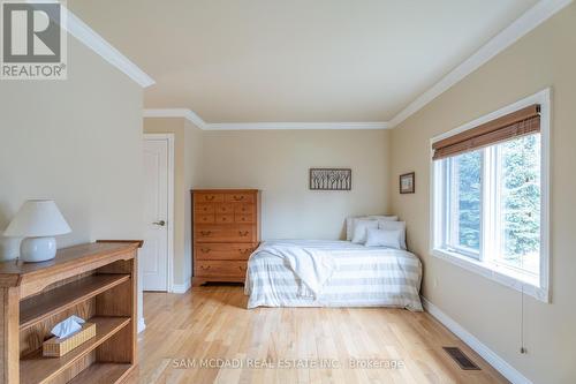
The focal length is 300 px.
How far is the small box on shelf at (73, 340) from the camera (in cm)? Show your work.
Endpoints: (42, 353), (96, 330)
True size ≈ 33.1 cm
Size in the image = sqrt((96 - 42)^2 + (353 - 330)^2) = 59 px
Distance from the camera = focal length * true size / size in the image = 300 * 33.1 / 59 = 168.3 cm
